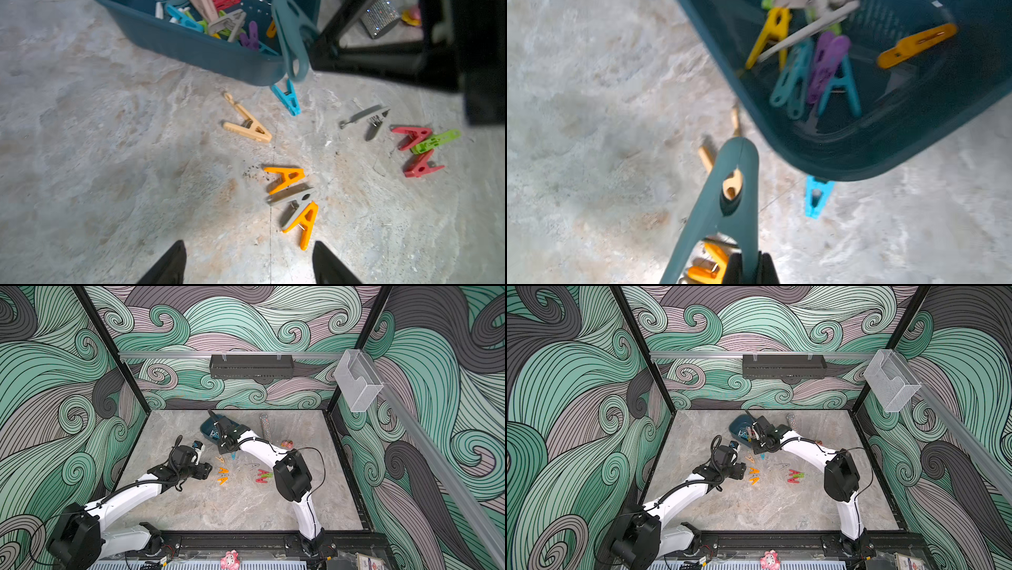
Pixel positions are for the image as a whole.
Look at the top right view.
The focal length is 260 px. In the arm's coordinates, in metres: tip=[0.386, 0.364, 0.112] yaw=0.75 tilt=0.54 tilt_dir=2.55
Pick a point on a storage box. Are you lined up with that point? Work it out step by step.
Storage box: pixel (868, 167)
Spot straight below the gripper: (761, 200)
Offset right in the picture ≈ 0.057 m
Offset up in the picture ≈ 0.032 m
Picture right, in the arm's axes = (cos(yaw), sin(yaw)) = (cos(0.75), sin(0.75)) = (0.732, 0.682)
Picture up, in the arm's axes = (-sin(yaw), cos(yaw)) = (-0.682, 0.732)
Move = offset right × picture right + offset up × picture up = 0.057 × (0.732, 0.682) + 0.032 × (-0.682, 0.732) = (0.020, 0.062) m
Target = tip + move = (0.386, 0.364) + (0.020, 0.062) = (0.406, 0.426) m
Distance to move = √(0.020² + 0.062²) = 0.065 m
Lined up (within 0.02 m)? 0.065 ≥ 0.02, so no
